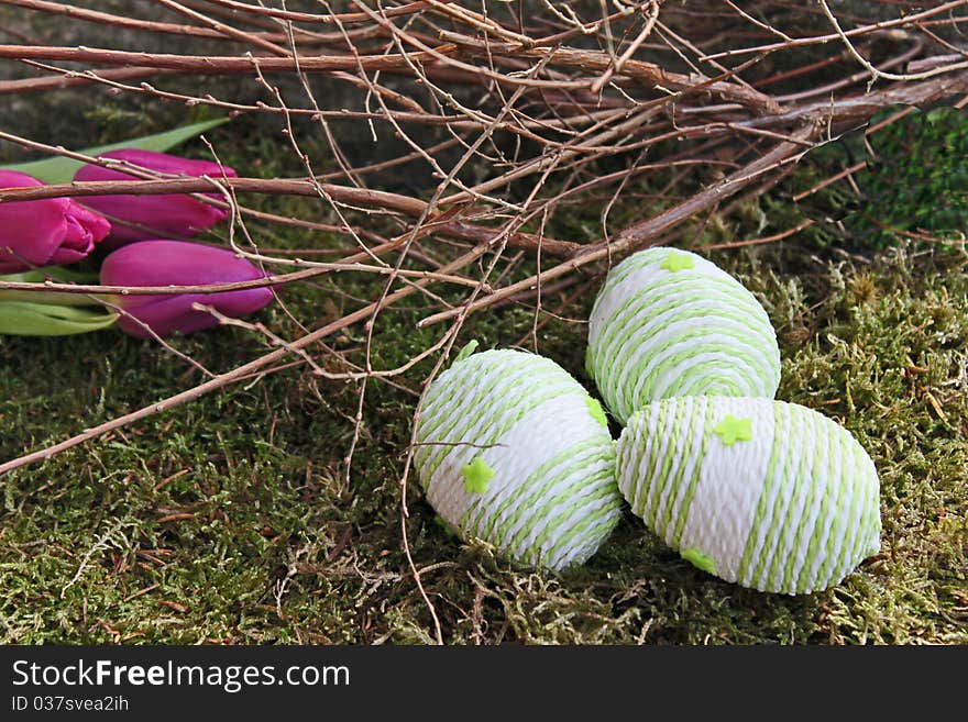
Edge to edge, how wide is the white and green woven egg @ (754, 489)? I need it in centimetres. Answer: 4.5 centimetres
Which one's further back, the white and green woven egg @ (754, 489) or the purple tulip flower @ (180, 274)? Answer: the purple tulip flower
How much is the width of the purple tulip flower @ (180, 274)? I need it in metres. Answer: 0.026 metres
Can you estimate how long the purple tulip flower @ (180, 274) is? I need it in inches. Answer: 1.9 inches
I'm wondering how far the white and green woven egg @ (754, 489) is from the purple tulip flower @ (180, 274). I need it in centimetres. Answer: 17.8 centimetres
